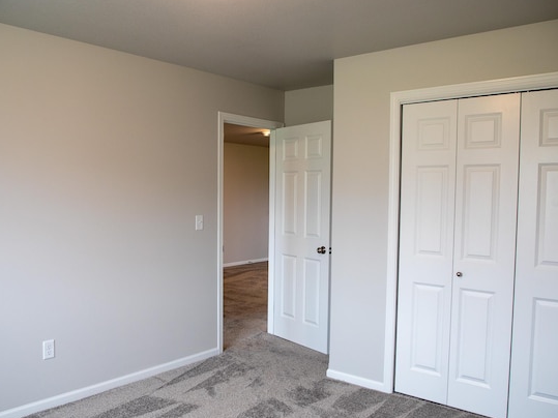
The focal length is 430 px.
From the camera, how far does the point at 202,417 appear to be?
2693 mm

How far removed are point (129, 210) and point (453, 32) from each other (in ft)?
8.26

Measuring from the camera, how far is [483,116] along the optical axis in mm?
2836

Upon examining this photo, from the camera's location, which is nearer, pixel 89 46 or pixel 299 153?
pixel 89 46

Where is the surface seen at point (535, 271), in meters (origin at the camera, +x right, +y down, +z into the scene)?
(1.56, 0.38, 2.68)

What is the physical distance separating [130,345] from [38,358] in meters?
0.66

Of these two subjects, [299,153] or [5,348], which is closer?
[5,348]

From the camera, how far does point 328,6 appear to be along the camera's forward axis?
2367 millimetres

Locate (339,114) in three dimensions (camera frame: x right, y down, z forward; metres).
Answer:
(0.46, -0.72, 3.34)

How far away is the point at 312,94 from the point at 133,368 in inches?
117

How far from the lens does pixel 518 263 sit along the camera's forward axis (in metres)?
2.73

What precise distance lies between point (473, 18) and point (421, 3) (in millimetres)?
407

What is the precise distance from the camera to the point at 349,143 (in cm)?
329

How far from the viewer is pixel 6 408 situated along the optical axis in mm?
2579

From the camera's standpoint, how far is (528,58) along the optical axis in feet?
8.77

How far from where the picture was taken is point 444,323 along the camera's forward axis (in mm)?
2973

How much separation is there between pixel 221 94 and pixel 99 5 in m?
1.58

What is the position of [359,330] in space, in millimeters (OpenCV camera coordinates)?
(610, 923, 3261)

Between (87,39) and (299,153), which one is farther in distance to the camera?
(299,153)

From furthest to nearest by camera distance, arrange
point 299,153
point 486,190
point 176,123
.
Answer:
point 299,153 > point 176,123 > point 486,190

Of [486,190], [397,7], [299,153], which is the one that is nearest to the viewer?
[397,7]

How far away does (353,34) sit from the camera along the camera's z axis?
2.80 meters

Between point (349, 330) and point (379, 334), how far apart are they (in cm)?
24
